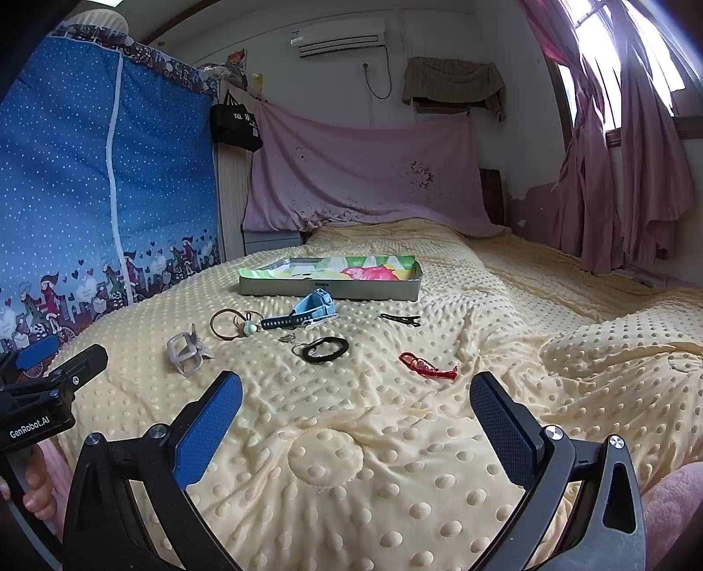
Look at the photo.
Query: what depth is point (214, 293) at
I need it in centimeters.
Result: 51.2 centimeters
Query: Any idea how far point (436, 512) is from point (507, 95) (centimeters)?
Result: 228.7 centimeters
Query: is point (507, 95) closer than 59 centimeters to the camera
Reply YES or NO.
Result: NO
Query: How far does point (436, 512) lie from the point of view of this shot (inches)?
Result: 4.0 inches
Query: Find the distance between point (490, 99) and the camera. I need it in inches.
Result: 57.8 inches
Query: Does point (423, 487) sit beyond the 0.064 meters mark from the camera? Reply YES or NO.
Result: YES
